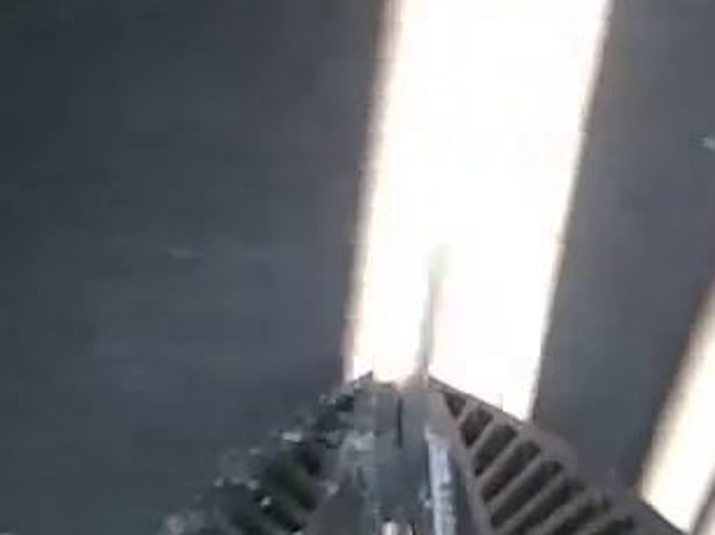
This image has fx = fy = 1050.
How far do you reckon the chopstick at (483,105) is from the surface at (229,77)? Measure in millimeters.
28 mm.
I'm wondering how far the surface at (338,40) is from the surface at (203,371). Measure in millimeters.
46 mm.
Work out how far the chopstick at (483,105) is from the camera's viewpoint. Measure in millimeters.
112 mm.
Based on this photo, what's the distance between the surface at (387,203) and the surface at (259,329)? Measure in millimeters.
24 mm.
Is it more than 50 mm from the camera to the surface at (387,203)?
Yes.
The surface at (543,533) or the surface at (259,329), farther from camera?
The surface at (259,329).
